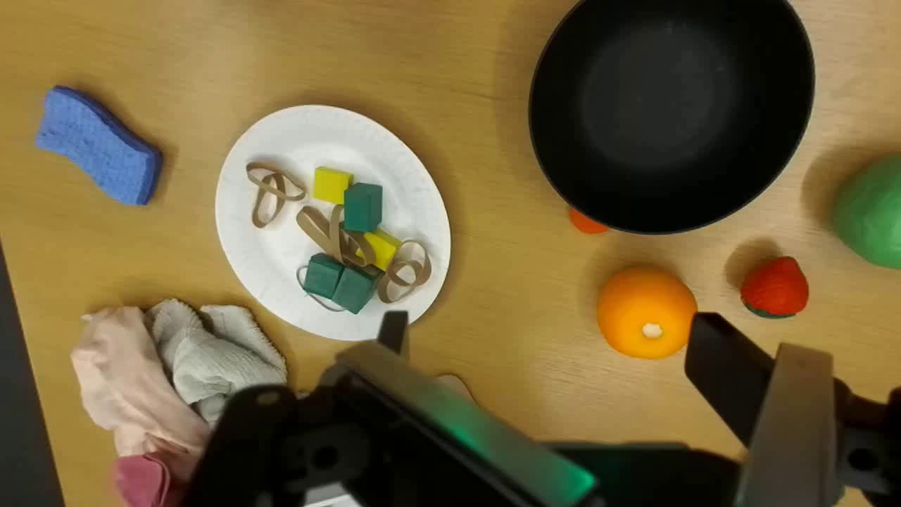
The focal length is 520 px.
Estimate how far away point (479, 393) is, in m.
0.543
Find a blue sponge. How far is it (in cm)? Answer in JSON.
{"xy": [98, 144], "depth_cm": 50.0}
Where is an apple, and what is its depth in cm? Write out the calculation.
Location: (873, 211)
Edge pixels: (865, 168), (865, 260)
Apparent size = 260 - 168 = 92 px
Actual size ≈ 6.4 cm
Depth = focal length · actual size / apparent size = 520 · 6.4 / 92 = 36.2 cm
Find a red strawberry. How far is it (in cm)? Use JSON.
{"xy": [774, 286], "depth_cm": 39.4}
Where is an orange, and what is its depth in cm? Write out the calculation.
Location: (644, 314)
Edge pixels: (633, 357), (655, 269)
Apparent size = √((655 - 633)² + (357 - 269)²) = 91 px
Actual size ≈ 7.3 cm
Depth = focal length · actual size / apparent size = 520 · 7.3 / 91 = 41.7 cm
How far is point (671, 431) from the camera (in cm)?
50.1
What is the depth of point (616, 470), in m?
0.086
